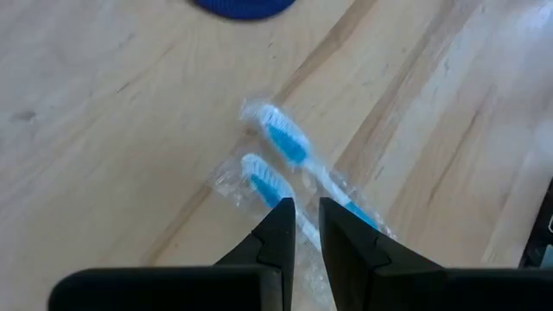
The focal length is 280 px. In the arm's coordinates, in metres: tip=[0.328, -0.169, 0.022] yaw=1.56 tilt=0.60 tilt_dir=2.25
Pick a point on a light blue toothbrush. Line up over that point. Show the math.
Light blue toothbrush: pixel (285, 134)
Where the gripper would land: (276, 200)
Error right in the image ≈ 0.004 m
Error up in the image ≈ 0.030 m
Image right, in the arm's axes = (cos(yaw), sin(yaw)) = (cos(1.56), sin(1.56)) = (0.011, 1.000)
Image up, in the arm's axes = (-sin(yaw), cos(yaw)) = (-1.000, 0.011)
Move = error right × image right + error up × image up = 0.004 × (0.011, 1.000) + 0.030 × (-1.000, 0.011) = (-0.030, 0.004) m
New position = tip + move = (0.328, -0.169) + (-0.030, 0.004) = (0.298, -0.165) m
Distance to move = √((-0.030)² + 0.004²) = 0.030 m
Lined up already (within 0.02 m)? 0.030 ≥ 0.02, so no
